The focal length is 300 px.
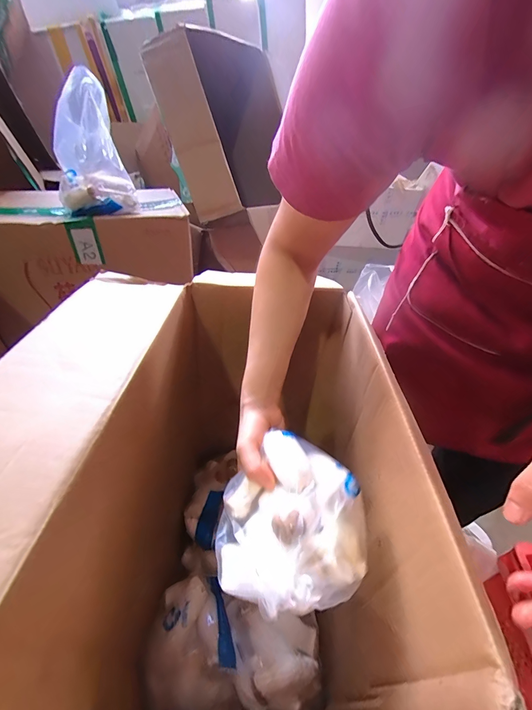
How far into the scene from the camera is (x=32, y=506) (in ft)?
0.659

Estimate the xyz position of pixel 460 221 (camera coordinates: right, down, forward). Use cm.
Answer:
(25.2, -17.4, 39.4)

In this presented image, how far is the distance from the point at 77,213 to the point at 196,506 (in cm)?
67.4

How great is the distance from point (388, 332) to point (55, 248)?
675 millimetres

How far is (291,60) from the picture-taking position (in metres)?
1.333

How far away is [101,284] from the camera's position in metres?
0.416

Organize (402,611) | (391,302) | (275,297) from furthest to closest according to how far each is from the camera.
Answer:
(391,302) → (275,297) → (402,611)

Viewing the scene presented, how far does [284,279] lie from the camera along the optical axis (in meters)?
0.377

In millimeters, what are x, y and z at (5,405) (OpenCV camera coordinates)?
(-218, 42, 255)

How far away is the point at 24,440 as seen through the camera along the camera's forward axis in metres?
0.234

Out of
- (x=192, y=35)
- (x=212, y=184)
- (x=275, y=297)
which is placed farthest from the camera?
(x=212, y=184)

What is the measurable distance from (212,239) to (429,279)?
28.15 inches

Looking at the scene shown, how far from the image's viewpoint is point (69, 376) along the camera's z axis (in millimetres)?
289

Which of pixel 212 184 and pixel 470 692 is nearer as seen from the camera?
pixel 470 692

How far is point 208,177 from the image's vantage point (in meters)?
0.958

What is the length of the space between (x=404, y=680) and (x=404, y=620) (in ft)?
0.147

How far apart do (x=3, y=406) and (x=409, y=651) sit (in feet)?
1.290

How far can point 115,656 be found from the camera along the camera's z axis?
0.348 metres

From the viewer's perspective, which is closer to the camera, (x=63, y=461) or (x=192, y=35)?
(x=63, y=461)

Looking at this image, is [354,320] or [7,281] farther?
[7,281]

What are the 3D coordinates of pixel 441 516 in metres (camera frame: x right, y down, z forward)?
(0.129, 0.118, 0.224)

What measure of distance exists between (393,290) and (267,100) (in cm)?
108.3

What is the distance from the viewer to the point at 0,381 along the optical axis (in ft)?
0.889
